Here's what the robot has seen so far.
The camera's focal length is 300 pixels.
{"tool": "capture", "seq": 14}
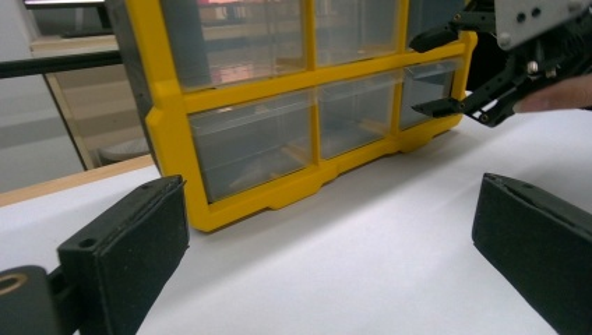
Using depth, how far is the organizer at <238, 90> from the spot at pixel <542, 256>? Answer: 210 mm.
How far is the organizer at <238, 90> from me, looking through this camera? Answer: 234 mm.
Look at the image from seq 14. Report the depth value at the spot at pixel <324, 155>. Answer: 320 mm.
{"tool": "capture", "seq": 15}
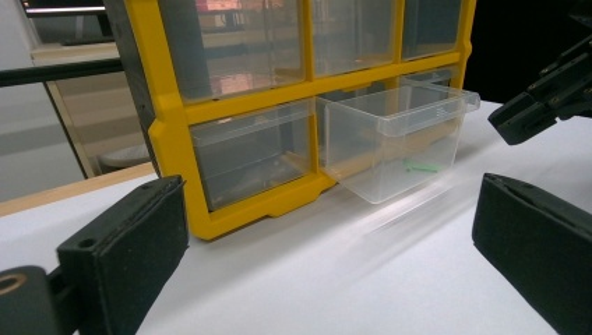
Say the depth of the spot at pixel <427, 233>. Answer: 261 mm.
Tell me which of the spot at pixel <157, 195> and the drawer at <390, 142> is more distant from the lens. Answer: The drawer at <390, 142>.
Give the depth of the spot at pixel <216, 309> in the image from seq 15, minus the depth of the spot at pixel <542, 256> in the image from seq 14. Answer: 140 mm.
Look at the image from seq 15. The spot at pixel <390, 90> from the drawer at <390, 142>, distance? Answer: 104 mm.
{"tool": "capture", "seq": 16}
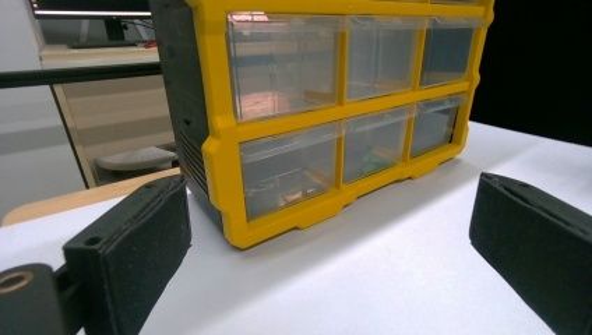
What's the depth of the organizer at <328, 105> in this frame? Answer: 298 mm.
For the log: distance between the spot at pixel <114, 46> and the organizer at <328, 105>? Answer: 1378 mm.
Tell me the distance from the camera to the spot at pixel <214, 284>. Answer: 250 mm.
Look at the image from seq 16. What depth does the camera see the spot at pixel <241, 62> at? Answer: 232 mm.
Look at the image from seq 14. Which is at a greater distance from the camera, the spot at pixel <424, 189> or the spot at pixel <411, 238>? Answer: The spot at pixel <424, 189>.
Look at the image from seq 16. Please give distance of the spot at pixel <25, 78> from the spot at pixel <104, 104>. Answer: 391 mm.
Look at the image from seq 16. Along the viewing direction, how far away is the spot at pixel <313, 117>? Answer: 282 mm.
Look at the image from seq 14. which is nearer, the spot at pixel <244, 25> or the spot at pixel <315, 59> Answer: The spot at pixel <244, 25>.
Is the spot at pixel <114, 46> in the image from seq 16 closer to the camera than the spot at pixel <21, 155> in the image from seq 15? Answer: No.
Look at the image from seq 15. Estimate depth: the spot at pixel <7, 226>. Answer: 308 mm.
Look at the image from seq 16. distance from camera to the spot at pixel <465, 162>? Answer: 461 mm.
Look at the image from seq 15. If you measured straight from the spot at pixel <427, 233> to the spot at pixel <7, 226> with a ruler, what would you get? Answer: 412 mm.
